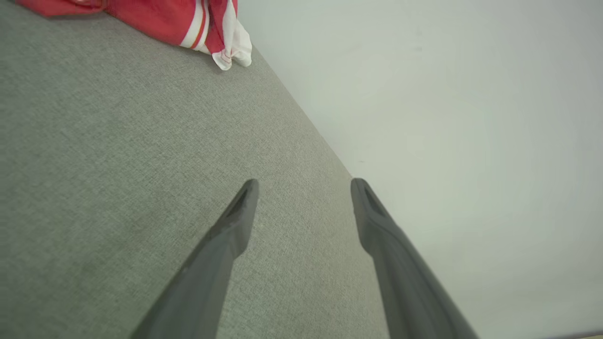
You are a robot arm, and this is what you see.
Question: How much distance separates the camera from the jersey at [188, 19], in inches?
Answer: 8.4 in

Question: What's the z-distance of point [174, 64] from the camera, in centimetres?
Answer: 21.8 cm

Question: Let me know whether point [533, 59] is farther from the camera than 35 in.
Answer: No

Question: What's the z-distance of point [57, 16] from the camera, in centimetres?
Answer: 14.9 cm

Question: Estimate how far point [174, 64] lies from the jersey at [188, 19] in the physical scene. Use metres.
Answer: 0.045 m

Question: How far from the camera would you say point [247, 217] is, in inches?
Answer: 3.6 in

